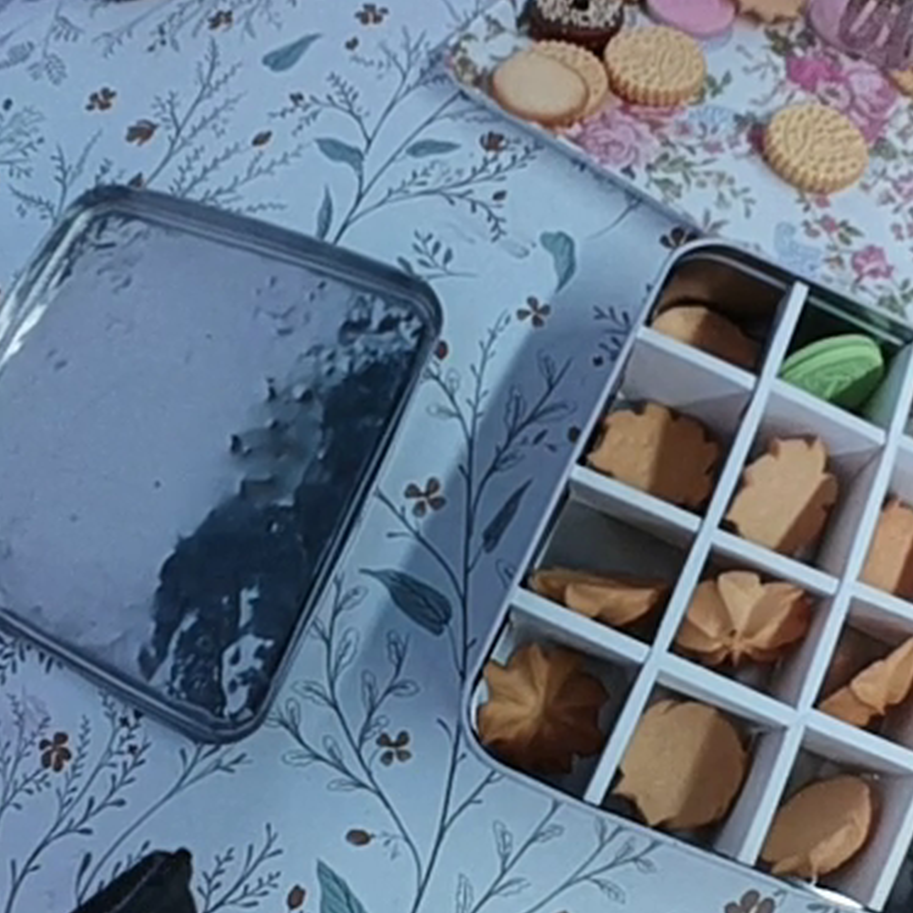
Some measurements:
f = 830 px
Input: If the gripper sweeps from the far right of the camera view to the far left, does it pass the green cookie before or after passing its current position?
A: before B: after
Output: A
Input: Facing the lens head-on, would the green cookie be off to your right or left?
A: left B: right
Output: A
